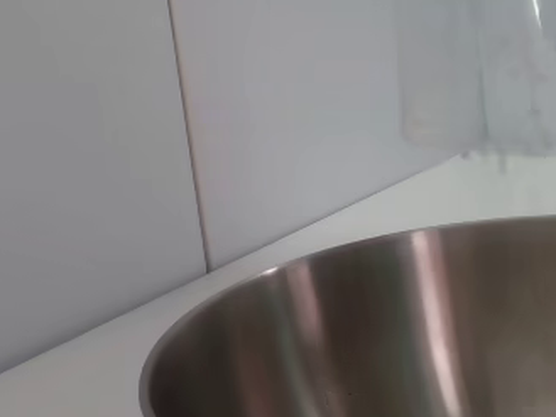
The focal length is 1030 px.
Find the depth of pixel [134, 338]. I need it in centimetres. No need to be exact. It's about 60 centimeters away.
is the bowl near [450, 331] closer than 60 centimeters to the camera
Return a boolean. True
Pixel [261, 97] is how far from pixel [5, 56], in centimetres? No need to be exact. Straight line: 21 centimeters.
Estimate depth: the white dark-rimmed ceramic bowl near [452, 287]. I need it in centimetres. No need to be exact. I can't answer that: there isn't a white dark-rimmed ceramic bowl in the photo.
